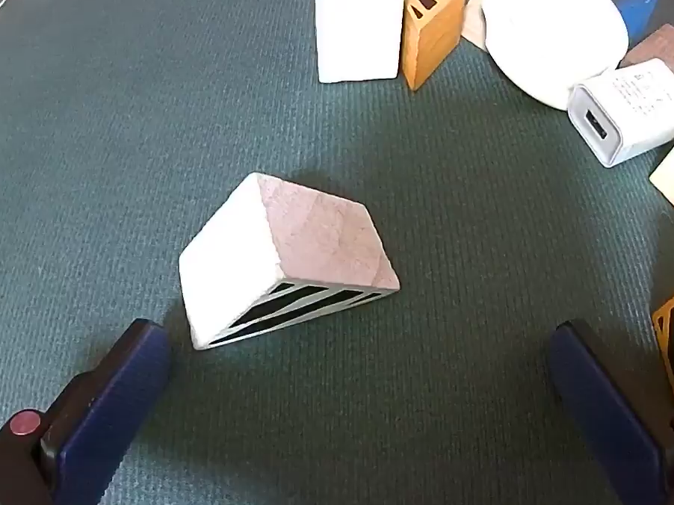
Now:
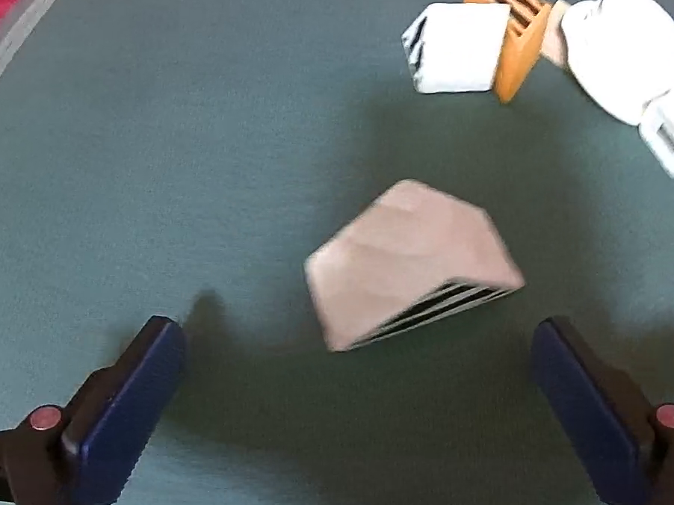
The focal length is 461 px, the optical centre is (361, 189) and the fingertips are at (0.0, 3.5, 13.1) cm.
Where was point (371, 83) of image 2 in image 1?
[283, 74]
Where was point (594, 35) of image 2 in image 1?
[513, 14]
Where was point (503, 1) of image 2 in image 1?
out of view
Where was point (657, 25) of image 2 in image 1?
[588, 3]
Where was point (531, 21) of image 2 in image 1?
[437, 2]
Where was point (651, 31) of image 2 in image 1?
[581, 9]
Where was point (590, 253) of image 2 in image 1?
[496, 253]
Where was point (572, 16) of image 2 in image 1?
out of view
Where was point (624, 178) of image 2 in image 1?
[545, 169]
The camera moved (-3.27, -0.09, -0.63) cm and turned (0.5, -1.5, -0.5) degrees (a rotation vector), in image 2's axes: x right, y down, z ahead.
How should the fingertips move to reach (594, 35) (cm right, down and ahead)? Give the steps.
In image 1: (513, 14)
Lens distortion: too large to triangulate
Depth by eye ≈ 16.4 cm
Right of the camera ≈ 9.5 cm
Down from the camera ≈ -6.3 cm
From the fingertips = (right, down, depth) - fingertips = (9.5, -6.3, 16.4) - (0.0, 3.5, 13.1) = (9.5, -9.8, 3.3) cm
Would closing now pinch that exact spot? no
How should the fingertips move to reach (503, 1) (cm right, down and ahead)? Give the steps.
In image 1: out of view, so can't triangulate
Depth by eye ≈ 17.0 cm
Right of the camera ≈ 5.8 cm
Down from the camera ≈ -7.6 cm
From the fingertips = (right, down, depth) - fingertips = (5.8, -7.6, 17.0) - (0.0, 3.5, 13.1) = (5.8, -11.1, 3.9) cm
Would closing now pinch that exact spot? no
